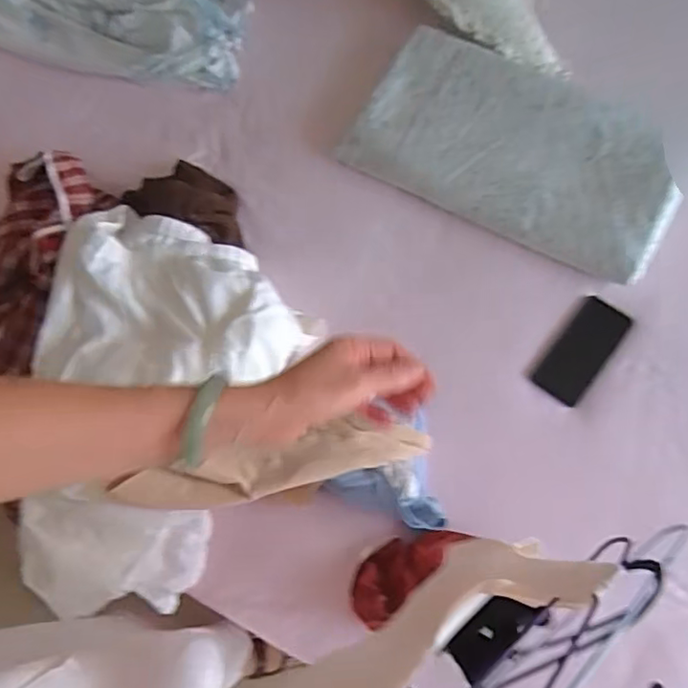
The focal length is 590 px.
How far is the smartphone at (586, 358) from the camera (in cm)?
85.6
